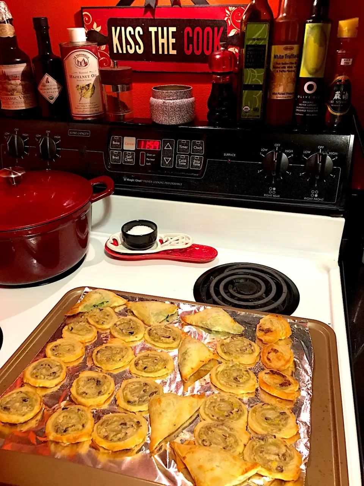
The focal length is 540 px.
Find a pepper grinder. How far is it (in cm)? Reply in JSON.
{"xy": [222, 87], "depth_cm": 109.2}
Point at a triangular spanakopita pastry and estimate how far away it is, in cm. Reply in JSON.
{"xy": [214, 321], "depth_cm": 93.2}
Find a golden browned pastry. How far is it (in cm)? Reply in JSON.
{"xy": [96, 301], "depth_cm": 98.2}
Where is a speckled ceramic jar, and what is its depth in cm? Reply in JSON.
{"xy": [172, 104], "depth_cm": 110.0}
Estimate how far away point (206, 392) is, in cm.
84.3
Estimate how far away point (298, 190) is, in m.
1.07
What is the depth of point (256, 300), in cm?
99.8
